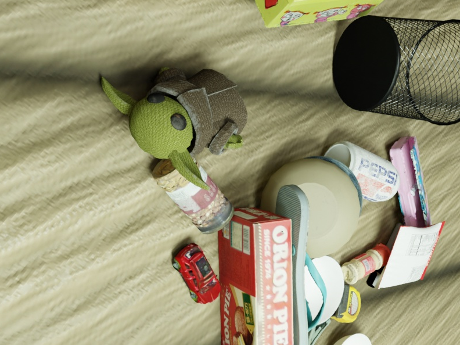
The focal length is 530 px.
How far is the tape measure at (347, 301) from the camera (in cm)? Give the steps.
Edge pixels: (355, 288), (340, 322)
Physical size ≈ 6.7 cm
Size in pixels = sqrt((355 - 340)^2 + (322 - 288)^2) = 37 px
Distance = focal length * physical size / size in pixels = 530 * 6.7 / 37 = 96.0 cm
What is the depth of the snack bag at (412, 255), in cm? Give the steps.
Edge pixels: (374, 287), (443, 222)
Physical size ≈ 17.9 cm
Size in pixels = sqrt((443 - 374)^2 + (287 - 222)^2) = 95 px
Distance = focal length * physical size / size in pixels = 530 * 17.9 / 95 = 99.9 cm
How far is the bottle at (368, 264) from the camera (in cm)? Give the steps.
Edge pixels: (343, 277), (390, 250)
Physical size ≈ 9.8 cm
Size in pixels = sqrt((390 - 343)^2 + (277 - 250)^2) = 54 px
Distance = focal length * physical size / size in pixels = 530 * 9.8 / 54 = 96.2 cm
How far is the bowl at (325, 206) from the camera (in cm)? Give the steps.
Edge pixels: (277, 169), (349, 239)
Physical size ≈ 14.8 cm
Size in pixels = sqrt((349 - 277)^2 + (239 - 169)^2) = 100 px
Distance = focal length * physical size / size in pixels = 530 * 14.8 / 100 = 78.4 cm
